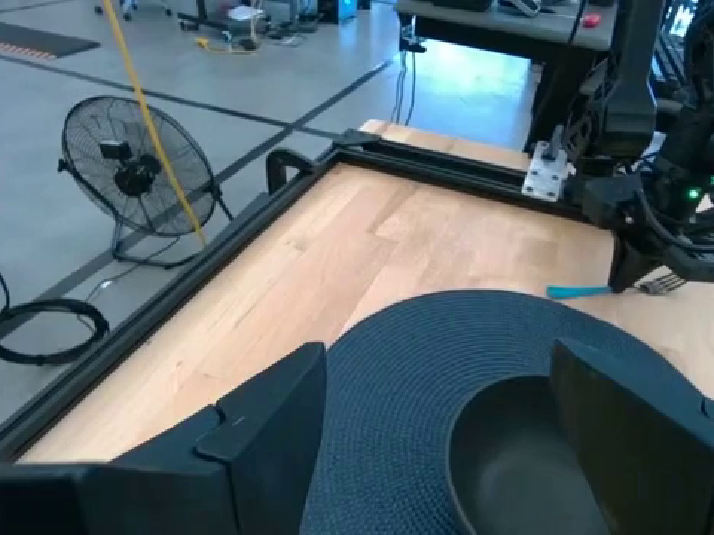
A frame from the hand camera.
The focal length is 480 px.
Question: Could you estimate how far point (284, 501) is from the camera?
Answer: Roughly 7.9 cm.

Question: Point (45, 179) is how far from point (415, 100)?
Answer: About 219.5 cm.

Question: what is distance between the bowl at (536, 445) and point (643, 440)
Answer: Somewhere around 30.9 cm.

Question: How far from the camera would you say the bowl at (536, 445) is?
Answer: Depth: 34.5 cm.

